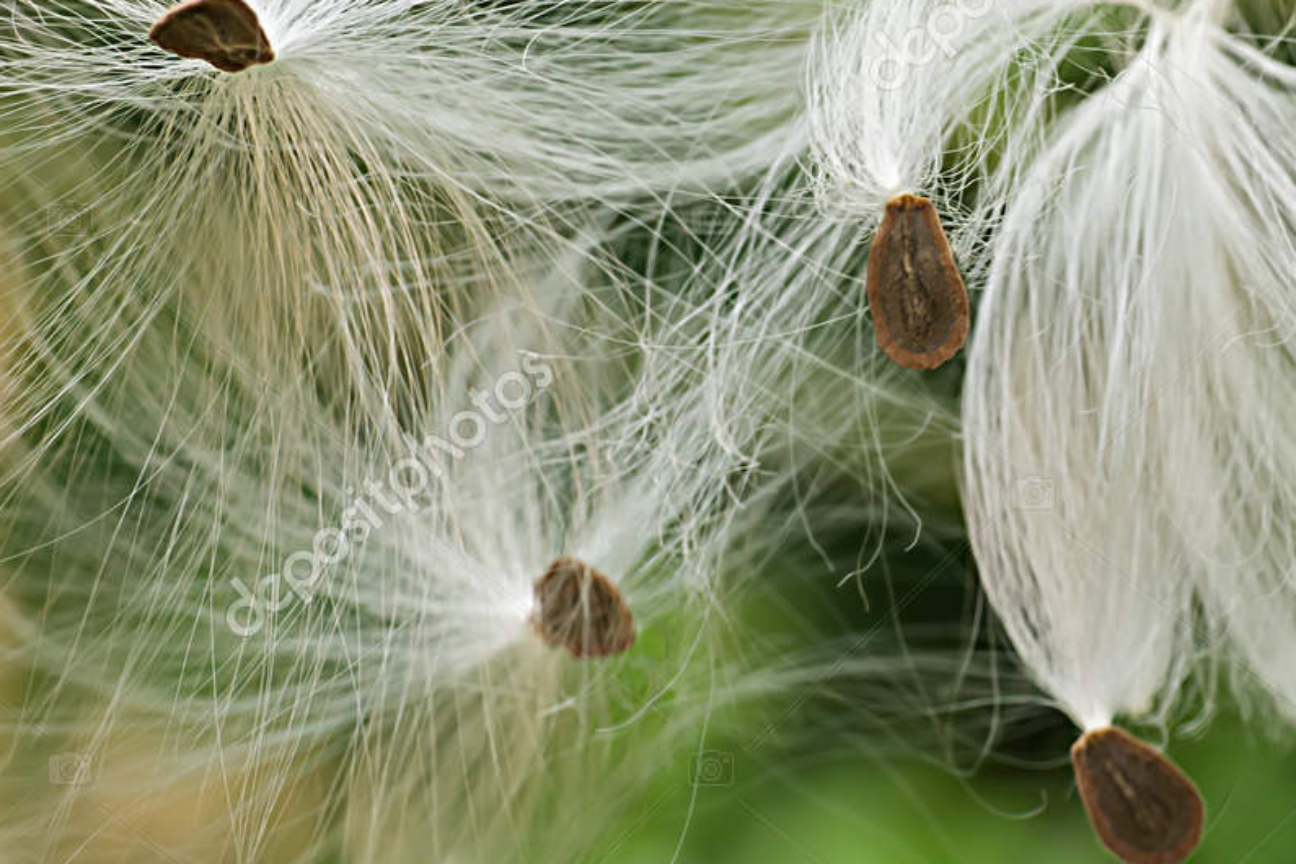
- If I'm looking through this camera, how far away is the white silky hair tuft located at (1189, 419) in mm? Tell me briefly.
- It's 116 millimetres away.
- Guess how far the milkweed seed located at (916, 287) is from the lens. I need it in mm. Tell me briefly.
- The depth is 100 millimetres.
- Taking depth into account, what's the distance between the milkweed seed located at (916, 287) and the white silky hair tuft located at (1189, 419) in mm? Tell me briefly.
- Straight line: 20 millimetres.
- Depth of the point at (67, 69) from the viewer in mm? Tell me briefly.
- It's roughly 109 millimetres from the lens.
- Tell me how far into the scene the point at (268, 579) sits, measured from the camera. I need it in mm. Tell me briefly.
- 122 millimetres.
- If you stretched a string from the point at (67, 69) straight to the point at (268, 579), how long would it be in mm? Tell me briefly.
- 25 millimetres or so.
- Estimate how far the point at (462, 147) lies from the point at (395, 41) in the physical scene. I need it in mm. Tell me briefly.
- I'd say 6 millimetres.
